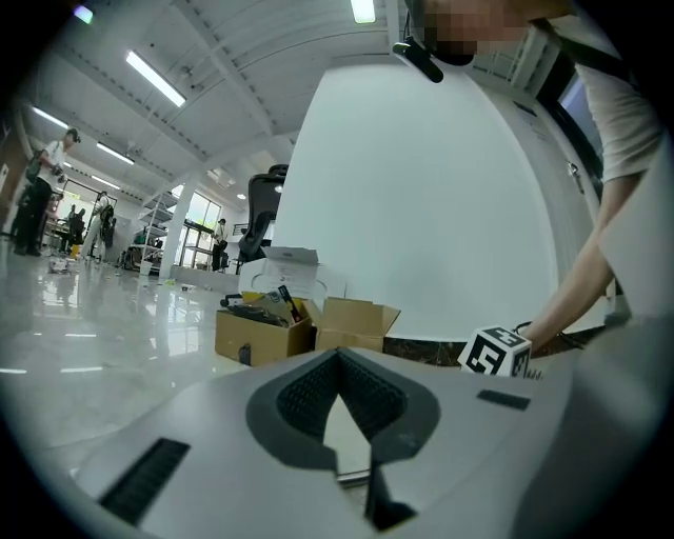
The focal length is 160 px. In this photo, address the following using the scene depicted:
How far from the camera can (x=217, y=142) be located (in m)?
2.404

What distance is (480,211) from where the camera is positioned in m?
0.519

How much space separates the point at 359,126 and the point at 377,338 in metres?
1.037

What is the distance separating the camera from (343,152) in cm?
69.5

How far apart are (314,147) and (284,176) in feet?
1.794

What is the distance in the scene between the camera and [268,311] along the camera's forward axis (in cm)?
43.5

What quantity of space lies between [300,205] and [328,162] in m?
0.270

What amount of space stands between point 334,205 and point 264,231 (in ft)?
2.458

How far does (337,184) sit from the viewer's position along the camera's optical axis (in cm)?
67.0

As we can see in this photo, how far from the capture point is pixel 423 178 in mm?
592

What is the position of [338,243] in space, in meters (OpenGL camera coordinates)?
(0.003, 0.107, -0.628)

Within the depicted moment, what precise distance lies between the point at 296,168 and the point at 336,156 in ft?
0.710

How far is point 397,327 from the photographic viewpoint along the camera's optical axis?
0.539 m

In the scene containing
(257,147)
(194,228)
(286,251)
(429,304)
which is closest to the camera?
(429,304)

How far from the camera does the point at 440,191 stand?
569 millimetres

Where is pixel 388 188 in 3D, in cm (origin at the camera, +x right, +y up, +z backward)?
(21.5, 34.9, -61.8)

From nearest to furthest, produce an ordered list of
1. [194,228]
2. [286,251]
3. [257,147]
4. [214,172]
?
[286,251] → [257,147] → [214,172] → [194,228]

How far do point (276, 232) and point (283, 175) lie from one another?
0.825 m

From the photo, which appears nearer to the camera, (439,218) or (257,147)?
(439,218)

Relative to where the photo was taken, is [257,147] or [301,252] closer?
[301,252]

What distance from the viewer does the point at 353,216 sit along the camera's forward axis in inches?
24.88

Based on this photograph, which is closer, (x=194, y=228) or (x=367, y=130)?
(x=367, y=130)

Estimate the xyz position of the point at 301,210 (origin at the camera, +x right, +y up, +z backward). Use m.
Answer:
(-0.163, 0.274, -0.684)
